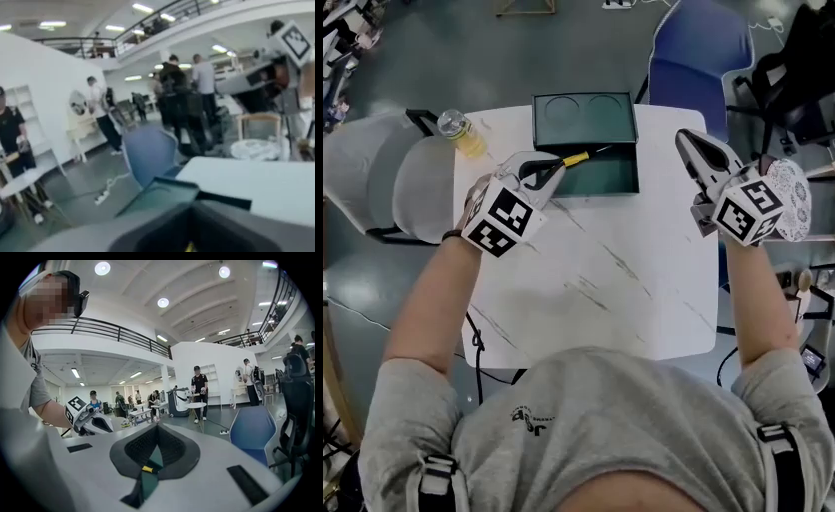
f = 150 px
What's the spatial distance between the container at (158,195) and pixel (122,61)?

I get 20.6 ft.

How far away does the container at (158,195) sit from the point where this was shot?

Estimated at 1.1 ft.

For this photo, is pixel (125,199) or pixel (97,15) closer to the camera?

Pixel (125,199).

